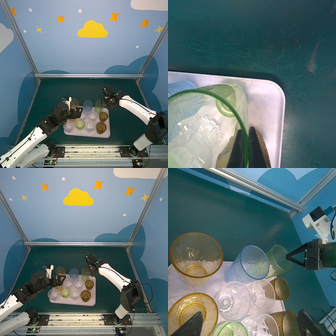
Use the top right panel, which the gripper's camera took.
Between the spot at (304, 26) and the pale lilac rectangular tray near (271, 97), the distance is 13.4 cm.
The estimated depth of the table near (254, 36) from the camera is 21.3 cm.
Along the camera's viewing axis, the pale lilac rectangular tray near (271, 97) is 22.7 cm out.
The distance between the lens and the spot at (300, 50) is 21.3 cm.
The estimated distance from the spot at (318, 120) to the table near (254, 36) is 18.6 cm.
